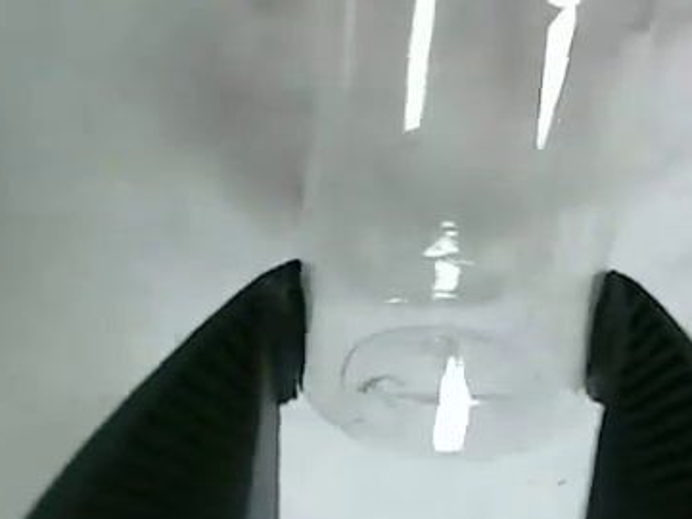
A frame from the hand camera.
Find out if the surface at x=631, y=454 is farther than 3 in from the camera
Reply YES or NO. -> YES.
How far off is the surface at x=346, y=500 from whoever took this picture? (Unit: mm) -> 167
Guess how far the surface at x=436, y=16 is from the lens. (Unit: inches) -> 5.2
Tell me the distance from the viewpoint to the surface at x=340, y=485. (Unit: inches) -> 6.5
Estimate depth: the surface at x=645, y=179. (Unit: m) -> 0.144
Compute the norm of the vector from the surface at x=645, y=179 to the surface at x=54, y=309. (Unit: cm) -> 10.1
